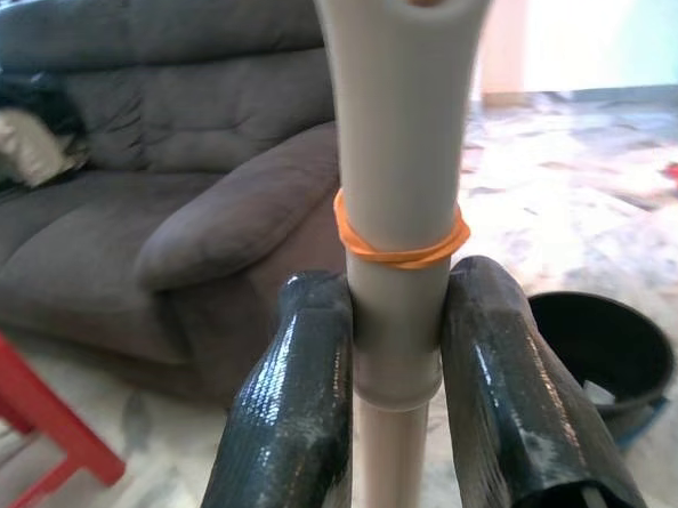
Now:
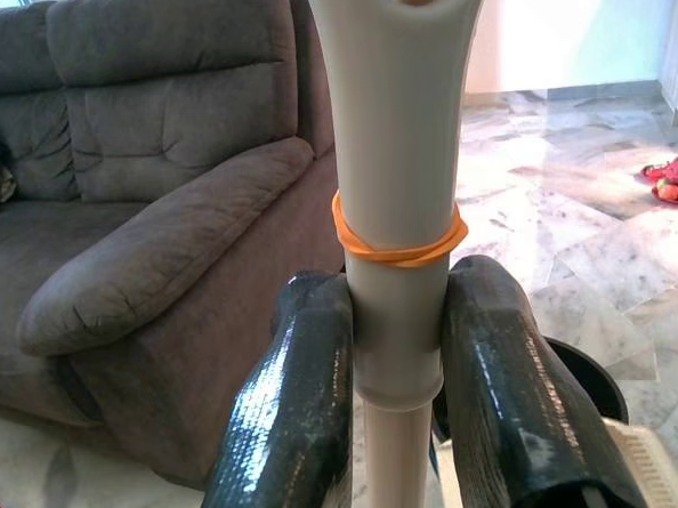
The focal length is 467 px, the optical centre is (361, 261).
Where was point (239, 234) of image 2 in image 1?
[321, 196]
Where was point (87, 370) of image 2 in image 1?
[188, 308]
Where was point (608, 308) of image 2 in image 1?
[640, 287]
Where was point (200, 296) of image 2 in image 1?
[290, 246]
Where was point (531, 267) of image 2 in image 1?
[564, 250]
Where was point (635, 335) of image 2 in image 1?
[665, 310]
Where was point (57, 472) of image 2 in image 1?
[132, 413]
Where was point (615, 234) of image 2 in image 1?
[643, 223]
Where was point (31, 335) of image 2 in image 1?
[151, 270]
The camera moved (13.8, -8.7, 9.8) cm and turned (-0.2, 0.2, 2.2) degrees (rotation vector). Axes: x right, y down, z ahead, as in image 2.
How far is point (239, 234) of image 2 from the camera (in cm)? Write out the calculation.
Same point in image 1: (321, 196)
Lens distortion: small
Without the rotation = (321, 196) rotated by (0.2, -0.2, -2.2) degrees = (317, 196)
Shift in x = 317 - 239 = 78 px
Pixels from centre = 317 - 361 = -44 px
Depth = (focal length * move right - pixels from centre * move ahead) / shift = (467 * 13.8 - (-44) * 9.8) / 78 = (6444.6 - (-431.2)) / 78 = 6875.8 / 78 = 88.2 cm
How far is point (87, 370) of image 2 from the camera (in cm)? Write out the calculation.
Same point in image 1: (188, 308)
Lens distortion: small
Without the rotation = (188, 308) rotated by (0.2, -0.2, -2.2) degrees = (188, 313)
Shift in x = 188 - 87 = 101 px
Pixels from centre = 188 - 361 = -173 px
Depth = (focal length * move right - pixels from centre * move ahead) / shift = (467 * 13.8 - (-173) * 9.8) / 101 = (6444.6 - (-1695.4)) / 101 = 8140 / 101 = 80.6 cm
